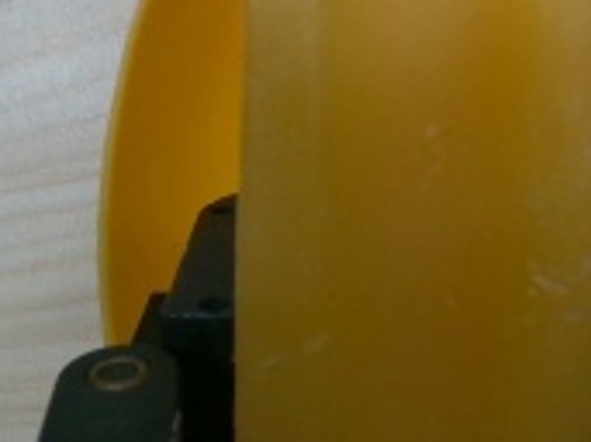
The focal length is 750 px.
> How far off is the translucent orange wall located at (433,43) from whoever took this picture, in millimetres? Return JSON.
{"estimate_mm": 59}
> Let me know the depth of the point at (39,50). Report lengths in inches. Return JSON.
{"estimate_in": 6.5}
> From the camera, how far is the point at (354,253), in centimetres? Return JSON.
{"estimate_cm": 6.2}
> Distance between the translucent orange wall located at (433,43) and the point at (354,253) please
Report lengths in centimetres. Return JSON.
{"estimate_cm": 1.8}
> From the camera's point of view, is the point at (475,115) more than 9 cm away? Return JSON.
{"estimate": false}
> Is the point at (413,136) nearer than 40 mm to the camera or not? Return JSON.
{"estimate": false}
